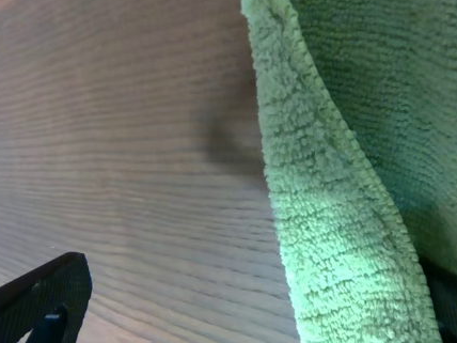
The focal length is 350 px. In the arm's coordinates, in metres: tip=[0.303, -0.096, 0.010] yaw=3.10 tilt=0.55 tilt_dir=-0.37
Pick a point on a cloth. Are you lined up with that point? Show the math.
Cloth: at (419, 52)
Where the gripper would land: (281, 233)
Offset right in the image ≈ 0.035 m
Offset up in the image ≈ 0.059 m
Image right, in the arm's axes = (cos(yaw), sin(yaw)) = (cos(3.10), sin(3.10)) = (-0.999, 0.042)
Image up, in the arm's axes = (-sin(yaw), cos(yaw)) = (-0.042, -0.999)
Move = offset right × image right + offset up × image up = 0.035 × (-0.999, 0.042) + 0.059 × (-0.042, -0.999) = (-0.037, -0.057) m
New position = tip + move = (0.303, -0.096) + (-0.037, -0.057) = (0.266, -0.153) m
Distance to move = √((-0.037)² + (-0.057)²) = 0.068 m
Lined up (within 0.02 m)? 0.068 ≥ 0.02, so no
